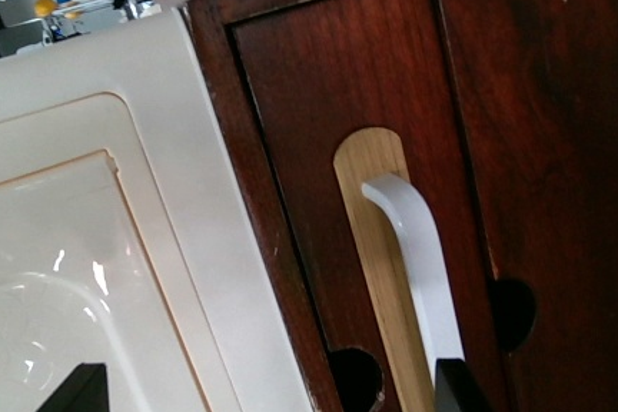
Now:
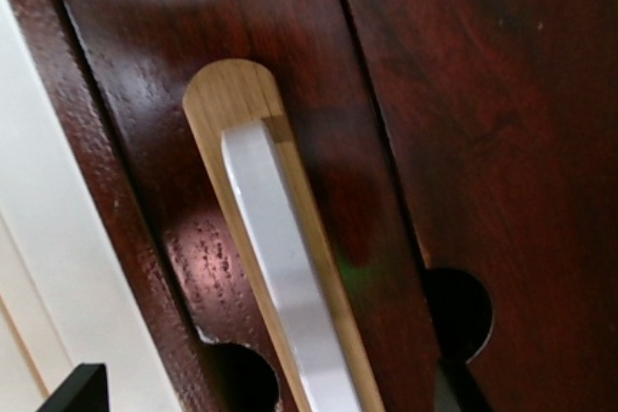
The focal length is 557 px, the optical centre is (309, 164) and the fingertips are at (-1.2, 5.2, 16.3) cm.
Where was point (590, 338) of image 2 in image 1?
[597, 324]
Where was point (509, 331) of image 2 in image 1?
[546, 323]
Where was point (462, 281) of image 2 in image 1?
[518, 288]
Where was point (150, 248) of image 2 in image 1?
[300, 277]
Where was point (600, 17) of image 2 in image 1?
[615, 93]
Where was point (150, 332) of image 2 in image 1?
[293, 346]
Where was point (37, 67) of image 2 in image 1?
[224, 135]
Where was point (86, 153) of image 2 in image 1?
[255, 204]
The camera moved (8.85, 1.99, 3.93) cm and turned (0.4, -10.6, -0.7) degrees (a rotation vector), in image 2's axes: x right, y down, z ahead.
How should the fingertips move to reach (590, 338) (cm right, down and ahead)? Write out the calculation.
Match in image 1: (597, 324)
Lens distortion: small
With the camera's turn undone = (597, 324) rotated by (-0.4, 10.6, 0.7) degrees = (742, 353)
Disparity in x = 742 - 590 = 152 px
Pixels from centre = 742 - 309 = 433 px
Depth = (focal length * move right - pixels from centre * move ahead) / disparity = (557 * 8.85 - 433 * 3.93) / 152 = (4929.45 - 1701.69) / 152 = 3227.76 / 152 = 21.2 cm
Right of the camera = (x - centre x) * depth / focal length = (590 - 309) * 21.2 / 557 = 10.7 cm
Down from the camera = (y - centre y) * depth / focal length = (338 - 164) * 21.2 / 557 = 6.6 cm
Offset = (right, down, depth) - fingertips = (10.7, 6.6, 21.2) - (-1.2, 5.2, 16.3) = (11.9, 1.4, 4.9) cm
Between the fingers? no
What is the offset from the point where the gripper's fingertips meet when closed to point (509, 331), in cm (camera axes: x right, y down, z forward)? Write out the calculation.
Match in image 1: (546, 323)
Lens distortion: small
With the camera's turn undone = (546, 323) rotated by (-0.4, 10.6, 0.7) degrees = (678, 348)
Disparity in x = 678 - 509 = 169 px
Pixels from centre = 678 - 309 = 369 px
Depth = (focal length * move right - pixels from centre * move ahead) / disparity = (557 * 8.85 - 369 * 3.93) / 169 = (4929.45 - 1450.17) / 169 = 3479.28 / 169 = 20.6 cm
Right of the camera = (x - centre x) * depth / focal length = (509 - 309) * 20.6 / 557 = 7.4 cm
Down from the camera = (y - centre y) * depth / focal length = (331 - 164) * 20.6 / 557 = 6.2 cm
Offset = (right, down, depth) - fingertips = (7.4, 6.2, 20.6) - (-1.2, 5.2, 16.3) = (8.6, 1.0, 4.3) cm
Between the fingers? no
